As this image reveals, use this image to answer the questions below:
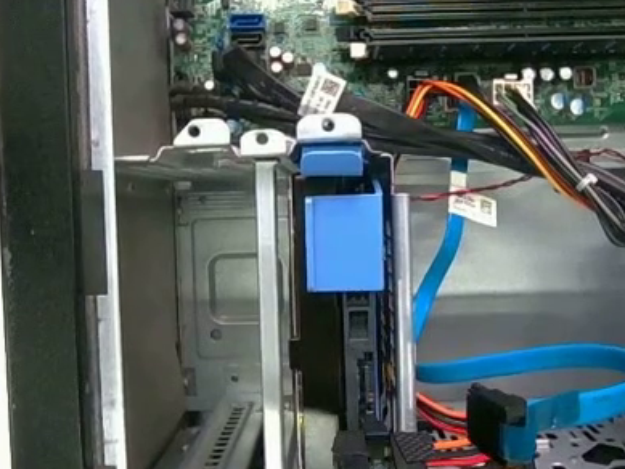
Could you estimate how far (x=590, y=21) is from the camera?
29.8cm

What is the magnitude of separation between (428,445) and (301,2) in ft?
0.756

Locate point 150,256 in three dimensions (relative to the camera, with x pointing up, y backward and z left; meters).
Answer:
(-0.009, -0.277, 0.069)

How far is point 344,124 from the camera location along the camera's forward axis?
0.171m

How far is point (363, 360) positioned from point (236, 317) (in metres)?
0.159

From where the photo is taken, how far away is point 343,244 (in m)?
0.173

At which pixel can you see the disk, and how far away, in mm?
[344,244], 173 mm

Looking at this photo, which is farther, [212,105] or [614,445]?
[614,445]

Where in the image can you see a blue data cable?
(551, 355)

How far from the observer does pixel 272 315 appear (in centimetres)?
17.8

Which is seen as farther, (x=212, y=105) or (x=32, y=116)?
(x=212, y=105)

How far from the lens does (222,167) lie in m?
0.200

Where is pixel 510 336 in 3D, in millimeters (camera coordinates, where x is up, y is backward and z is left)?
(-53, -332, -104)

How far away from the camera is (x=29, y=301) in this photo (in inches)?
6.31

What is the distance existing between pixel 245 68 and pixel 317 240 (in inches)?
4.42

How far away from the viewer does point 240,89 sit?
0.267 m

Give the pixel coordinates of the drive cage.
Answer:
(254, 307)

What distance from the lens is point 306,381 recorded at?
18.1 cm

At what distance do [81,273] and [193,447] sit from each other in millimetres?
127

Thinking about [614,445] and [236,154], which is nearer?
[236,154]
